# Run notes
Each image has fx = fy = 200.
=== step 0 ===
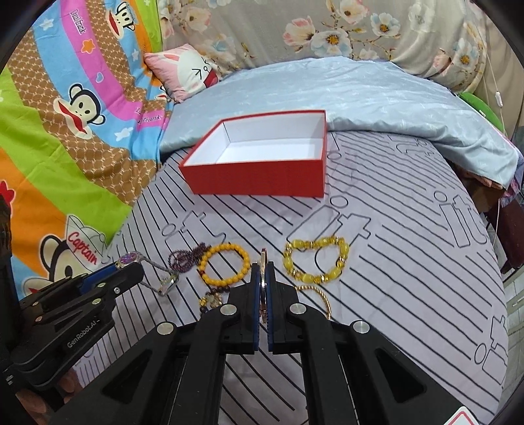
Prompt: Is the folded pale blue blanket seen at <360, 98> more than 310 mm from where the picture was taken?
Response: yes

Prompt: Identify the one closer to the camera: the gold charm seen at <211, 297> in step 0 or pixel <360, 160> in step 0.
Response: the gold charm seen at <211, 297> in step 0

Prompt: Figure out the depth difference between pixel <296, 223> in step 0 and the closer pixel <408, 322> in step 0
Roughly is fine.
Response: 114 mm

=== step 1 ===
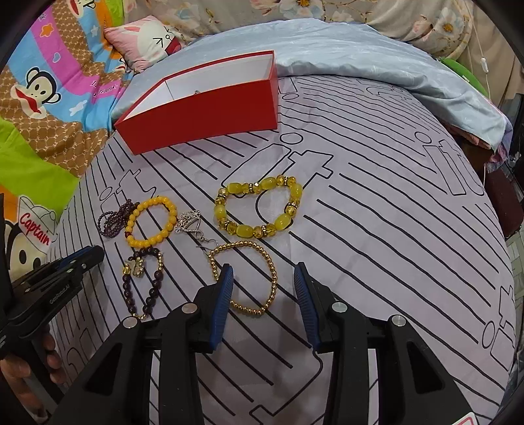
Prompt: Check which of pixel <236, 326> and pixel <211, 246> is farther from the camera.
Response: pixel <211, 246>

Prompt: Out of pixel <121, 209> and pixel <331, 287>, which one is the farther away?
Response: pixel <121, 209>

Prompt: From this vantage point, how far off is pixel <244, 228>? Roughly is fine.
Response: 160 mm

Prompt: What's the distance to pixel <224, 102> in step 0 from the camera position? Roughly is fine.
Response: 593 mm

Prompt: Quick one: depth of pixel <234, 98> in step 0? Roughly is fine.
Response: 594 mm

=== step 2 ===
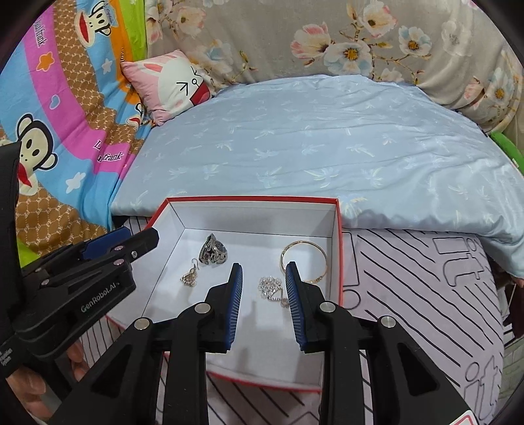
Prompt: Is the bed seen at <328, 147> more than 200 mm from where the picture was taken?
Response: yes

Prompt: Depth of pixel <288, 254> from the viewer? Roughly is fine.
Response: 245 mm

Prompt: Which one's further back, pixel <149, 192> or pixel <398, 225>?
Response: pixel <149, 192>

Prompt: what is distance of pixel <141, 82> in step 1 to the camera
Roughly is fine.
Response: 451 mm

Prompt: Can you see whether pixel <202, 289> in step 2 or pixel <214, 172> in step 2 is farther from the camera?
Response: pixel <214, 172> in step 2

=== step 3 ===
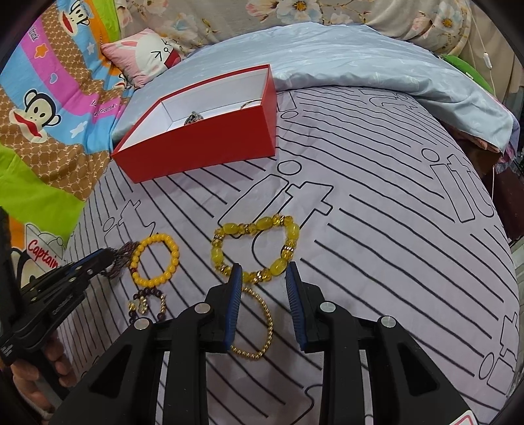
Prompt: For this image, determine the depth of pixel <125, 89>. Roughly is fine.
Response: 581 mm

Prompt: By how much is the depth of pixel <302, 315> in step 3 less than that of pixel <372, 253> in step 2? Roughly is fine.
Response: 145 mm

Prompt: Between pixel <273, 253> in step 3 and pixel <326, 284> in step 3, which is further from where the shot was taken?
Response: pixel <273, 253> in step 3

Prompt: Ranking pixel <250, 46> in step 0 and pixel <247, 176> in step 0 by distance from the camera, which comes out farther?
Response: pixel <250, 46> in step 0

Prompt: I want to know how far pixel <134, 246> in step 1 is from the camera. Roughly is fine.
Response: 172 mm

